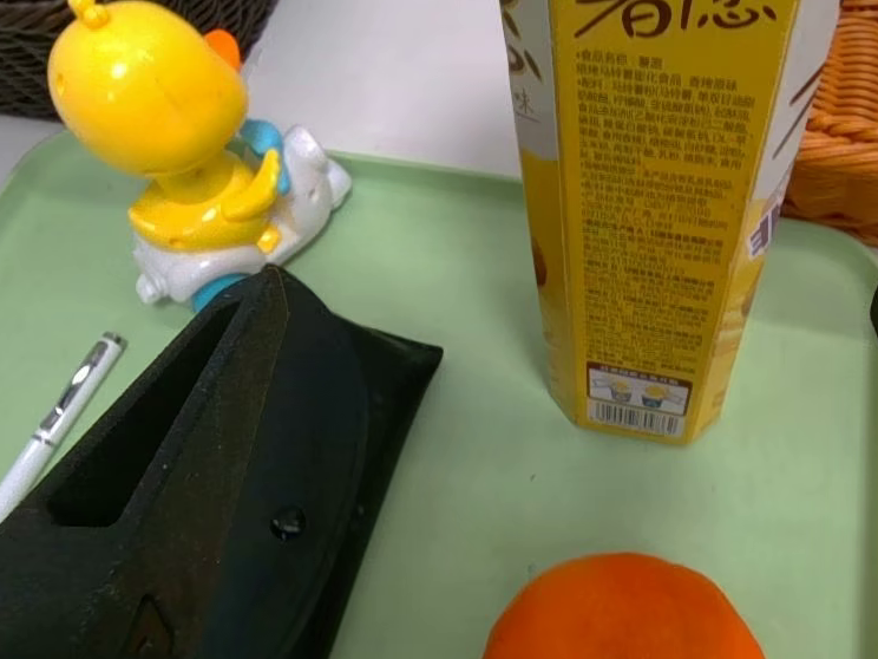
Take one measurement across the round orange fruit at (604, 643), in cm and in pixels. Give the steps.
Real span ≈ 6.4 cm
Edges: (487, 642), (759, 645)
Span in pixels = √((759 - 487)² + (645 - 642)²) = 272 px
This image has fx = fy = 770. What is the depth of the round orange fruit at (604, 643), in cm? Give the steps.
Depth = focal length × real span / span in pixels = 770 × 6.4 / 272 = 18.1 cm
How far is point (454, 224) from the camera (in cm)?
32.4
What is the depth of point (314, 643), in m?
0.226
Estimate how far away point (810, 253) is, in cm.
30.1
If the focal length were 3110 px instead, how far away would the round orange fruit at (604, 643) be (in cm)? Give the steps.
Depth = focal length × real span / span in pixels = 3110 × 6.4 / 272 = 73.2 cm
